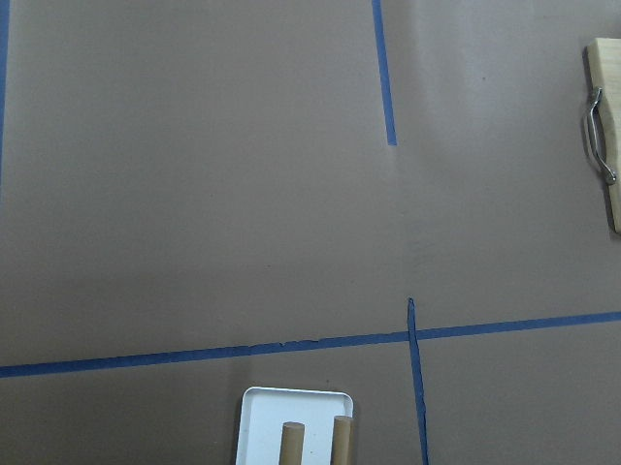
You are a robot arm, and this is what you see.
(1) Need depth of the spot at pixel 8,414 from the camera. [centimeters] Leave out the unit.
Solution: 40.4
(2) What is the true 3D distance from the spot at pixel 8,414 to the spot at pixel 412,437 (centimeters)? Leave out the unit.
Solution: 37.8
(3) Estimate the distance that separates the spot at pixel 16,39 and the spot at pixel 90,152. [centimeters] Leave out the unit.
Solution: 14.7
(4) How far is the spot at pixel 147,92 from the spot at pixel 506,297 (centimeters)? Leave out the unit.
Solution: 43.9
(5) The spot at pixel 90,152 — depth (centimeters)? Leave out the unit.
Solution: 45.5
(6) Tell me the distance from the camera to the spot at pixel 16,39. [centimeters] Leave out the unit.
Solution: 46.5
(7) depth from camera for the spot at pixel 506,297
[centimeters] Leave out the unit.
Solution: 48.6
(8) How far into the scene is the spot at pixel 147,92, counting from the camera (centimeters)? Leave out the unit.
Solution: 47.3
